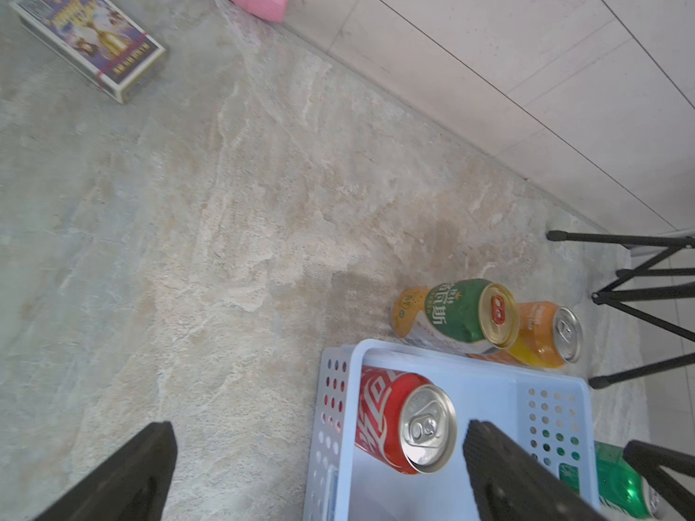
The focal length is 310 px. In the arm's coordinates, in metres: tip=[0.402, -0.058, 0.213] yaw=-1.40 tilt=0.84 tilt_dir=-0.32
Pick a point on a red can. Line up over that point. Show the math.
Red can: pixel (407, 414)
Where the gripper would land: (210, 372)
Gap right in the picture: about 0.112 m
Gap up in the picture: about -0.020 m
Picture right, in the arm's axes = (cos(yaw), sin(yaw)) = (cos(-1.40), sin(-1.40)) = (0.170, -0.985)
Picture up, in the arm's axes = (-sin(yaw), cos(yaw)) = (0.985, 0.170)
Move = gap right * picture right + gap up * picture up = 0.112 * (0.170, -0.985) + (-0.020) * (0.985, 0.170) = (-0.001, -0.114) m
New position = tip + move = (0.402, -0.058) + (-0.001, -0.114) = (0.401, -0.172) m
Distance to move = sqrt((-0.001)^2 + (-0.114)^2) = 0.114 m
Lined up already (within 0.02 m)? 0.114 >= 0.02, so no
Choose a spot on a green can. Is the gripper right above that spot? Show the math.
Green can: pixel (467, 318)
Where the gripper would land: (210, 372)
Gap right in the picture: about 0.192 m
Gap up in the picture: about 0.041 m
Picture right, in the arm's axes = (cos(yaw), sin(yaw)) = (cos(-1.40), sin(-1.40)) = (0.170, -0.985)
Picture up, in the arm's axes = (-sin(yaw), cos(yaw)) = (0.985, 0.170)
Move = gap right * picture right + gap up * picture up = 0.192 * (0.170, -0.985) + 0.041 * (0.985, 0.170) = (0.073, -0.182) m
New position = tip + move = (0.402, -0.058) + (0.073, -0.182) = (0.475, -0.240) m
Distance to move = sqrt(0.073^2 + (-0.182)^2) = 0.196 m
Lined up (within 0.02 m)? 0.196 >= 0.02, so no
